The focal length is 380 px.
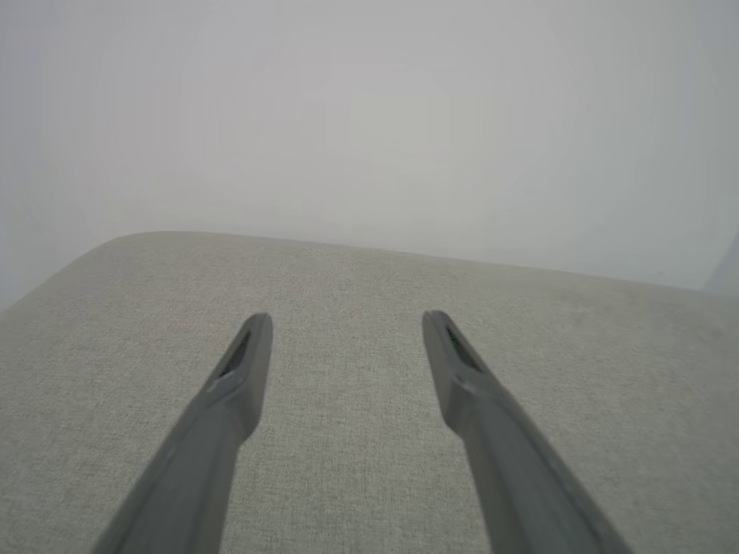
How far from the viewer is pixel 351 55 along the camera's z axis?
1.700 ft

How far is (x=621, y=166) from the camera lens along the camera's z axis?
24.65 inches

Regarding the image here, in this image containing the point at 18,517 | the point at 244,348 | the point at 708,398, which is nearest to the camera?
the point at 244,348

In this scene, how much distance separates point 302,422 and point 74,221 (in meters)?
0.61

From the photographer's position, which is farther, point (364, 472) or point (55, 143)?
point (55, 143)

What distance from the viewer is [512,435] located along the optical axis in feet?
0.23

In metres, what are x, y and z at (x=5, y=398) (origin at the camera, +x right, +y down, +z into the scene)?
(-0.244, 0.082, 0.236)

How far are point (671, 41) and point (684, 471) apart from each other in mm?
599

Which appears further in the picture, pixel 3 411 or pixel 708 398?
pixel 708 398

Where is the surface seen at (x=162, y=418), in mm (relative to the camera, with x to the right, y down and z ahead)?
(-132, 90, 235)

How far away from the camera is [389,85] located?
541 millimetres

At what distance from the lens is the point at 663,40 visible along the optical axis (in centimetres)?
54.0

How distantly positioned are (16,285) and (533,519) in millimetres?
923

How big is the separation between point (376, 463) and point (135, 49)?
1.967 feet

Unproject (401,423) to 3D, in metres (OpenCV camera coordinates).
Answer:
(0.020, 0.096, 0.254)

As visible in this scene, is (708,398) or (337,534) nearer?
(337,534)

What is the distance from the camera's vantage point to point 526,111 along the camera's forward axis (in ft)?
1.88

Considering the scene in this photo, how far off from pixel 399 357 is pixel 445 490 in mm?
105

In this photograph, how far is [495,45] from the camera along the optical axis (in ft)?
1.73

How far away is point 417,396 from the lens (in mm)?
274

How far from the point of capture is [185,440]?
6.8cm

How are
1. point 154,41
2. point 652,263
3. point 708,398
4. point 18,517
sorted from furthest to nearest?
1. point 652,263
2. point 154,41
3. point 708,398
4. point 18,517

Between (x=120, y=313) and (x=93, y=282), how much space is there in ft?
0.27
